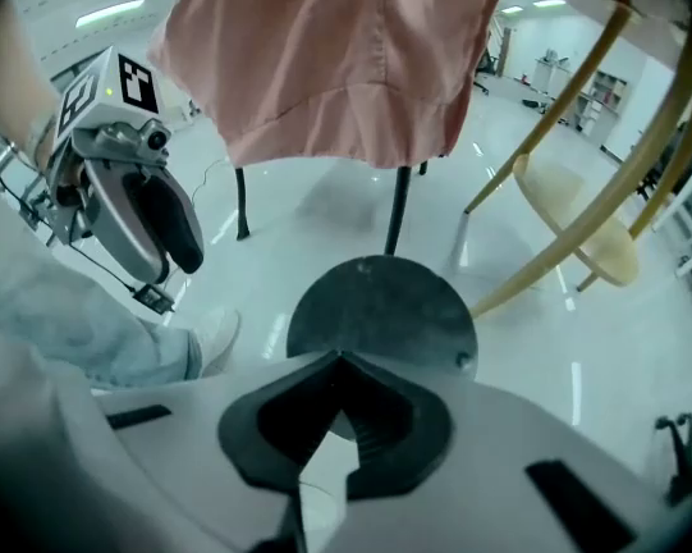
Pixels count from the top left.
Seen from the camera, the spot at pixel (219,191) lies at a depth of 78.6 cm.
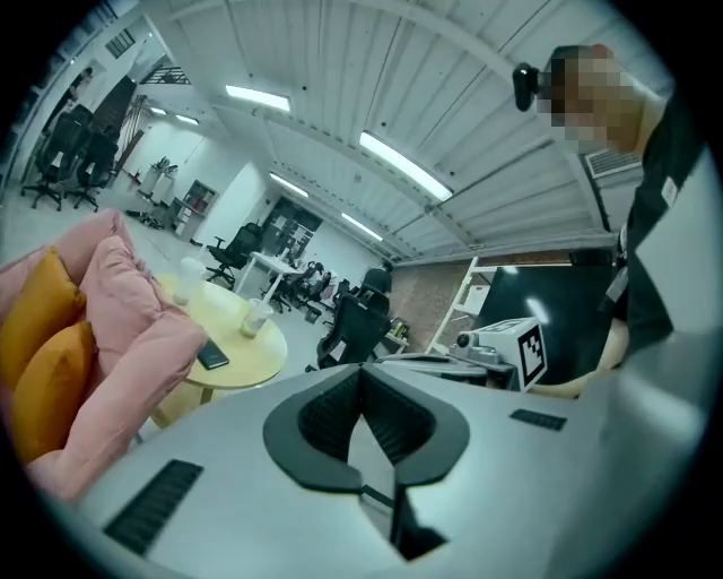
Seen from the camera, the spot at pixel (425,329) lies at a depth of 273.5 cm.
